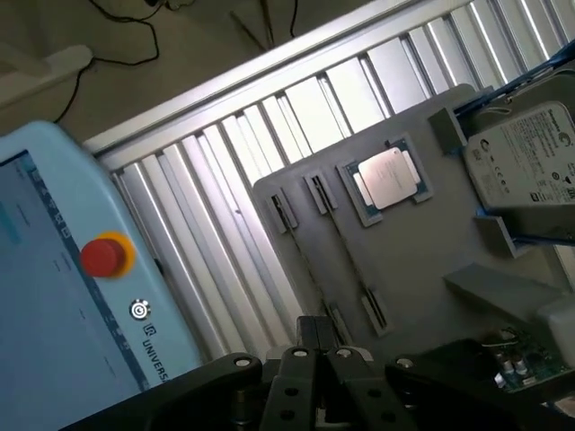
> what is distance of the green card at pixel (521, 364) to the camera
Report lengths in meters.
Depth: 0.238 m.
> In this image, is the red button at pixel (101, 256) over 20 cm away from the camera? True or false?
True.
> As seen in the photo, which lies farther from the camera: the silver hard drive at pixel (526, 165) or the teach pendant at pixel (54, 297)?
The teach pendant sits farther back.
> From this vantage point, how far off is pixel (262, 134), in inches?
It's about 12.4 in away.
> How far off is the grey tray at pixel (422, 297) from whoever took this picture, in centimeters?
The grey tray at pixel (422, 297) sits about 30.4 cm away.
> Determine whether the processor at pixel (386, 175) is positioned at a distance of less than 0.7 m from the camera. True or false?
True.
